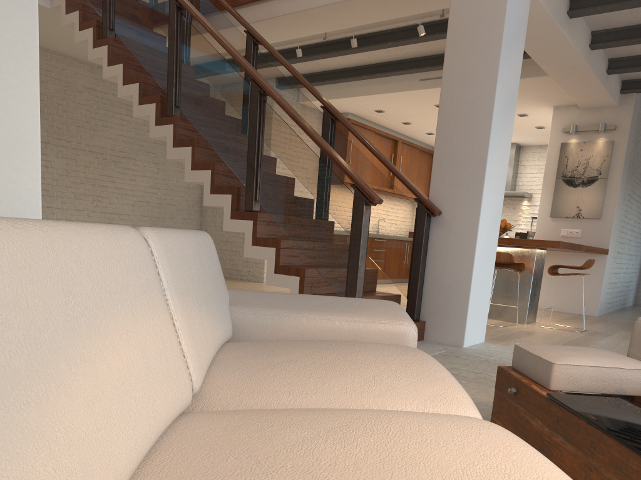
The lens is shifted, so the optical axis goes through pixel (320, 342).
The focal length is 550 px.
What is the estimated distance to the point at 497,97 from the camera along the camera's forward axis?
3.99m

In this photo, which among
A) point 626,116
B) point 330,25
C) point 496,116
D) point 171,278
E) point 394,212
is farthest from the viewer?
point 626,116

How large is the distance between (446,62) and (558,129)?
166 inches

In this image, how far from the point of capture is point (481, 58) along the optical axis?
400cm

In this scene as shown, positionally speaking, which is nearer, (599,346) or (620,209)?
(599,346)

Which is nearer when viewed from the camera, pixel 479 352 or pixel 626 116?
pixel 479 352

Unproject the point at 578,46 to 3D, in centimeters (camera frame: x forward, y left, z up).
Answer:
(530, -250, 287)

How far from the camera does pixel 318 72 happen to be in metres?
7.61

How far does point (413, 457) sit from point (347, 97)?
8.09 metres

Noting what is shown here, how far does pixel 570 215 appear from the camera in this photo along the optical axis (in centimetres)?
756

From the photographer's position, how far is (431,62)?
6.66 meters

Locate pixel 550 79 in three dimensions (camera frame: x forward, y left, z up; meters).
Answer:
(6.42, -2.71, 3.09)

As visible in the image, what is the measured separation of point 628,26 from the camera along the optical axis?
5.36m

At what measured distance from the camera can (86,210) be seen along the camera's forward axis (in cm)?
773

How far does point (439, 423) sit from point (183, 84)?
14.6ft

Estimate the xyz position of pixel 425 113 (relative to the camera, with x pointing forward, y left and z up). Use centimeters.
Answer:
(854, -164, 358)

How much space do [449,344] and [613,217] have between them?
440cm

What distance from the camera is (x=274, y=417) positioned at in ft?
3.43

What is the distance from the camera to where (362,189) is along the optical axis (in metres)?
3.57

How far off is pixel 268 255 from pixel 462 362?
1629 millimetres

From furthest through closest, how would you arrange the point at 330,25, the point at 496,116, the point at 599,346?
1. the point at 330,25
2. the point at 599,346
3. the point at 496,116

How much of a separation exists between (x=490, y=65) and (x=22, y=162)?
3.54 m
